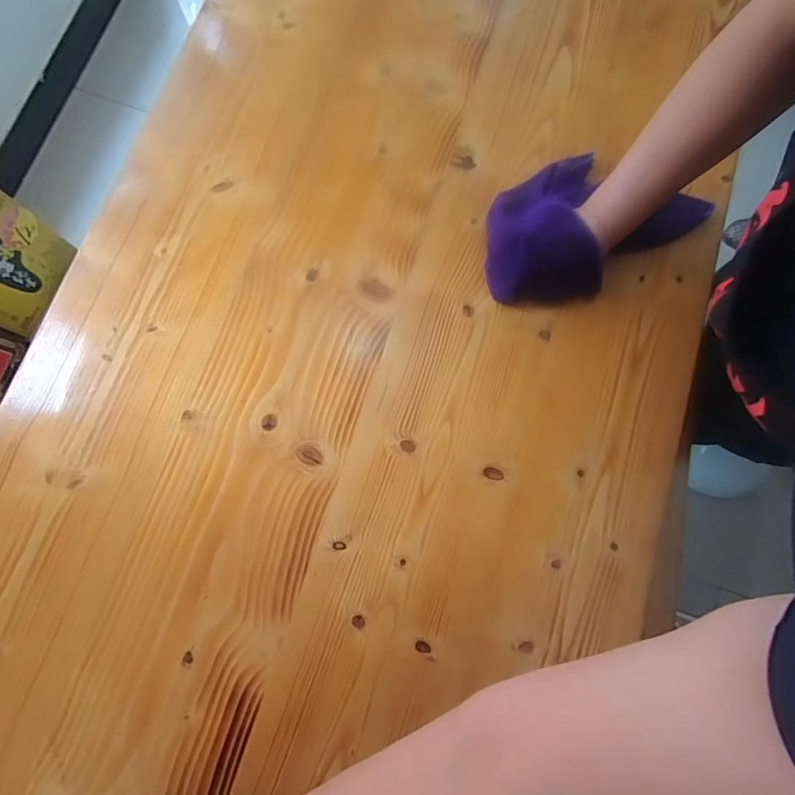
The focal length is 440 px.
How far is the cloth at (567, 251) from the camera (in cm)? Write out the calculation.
Edge pixels: (496, 302), (679, 193)
Real span ~ 23.3 cm
Span in pixels = sqrt((679 - 496)**2 + (302 - 193)**2) = 213 px
Distance from the camera = focal length * real span / span in pixels = 440 * 23.3 / 213 = 48.1 cm
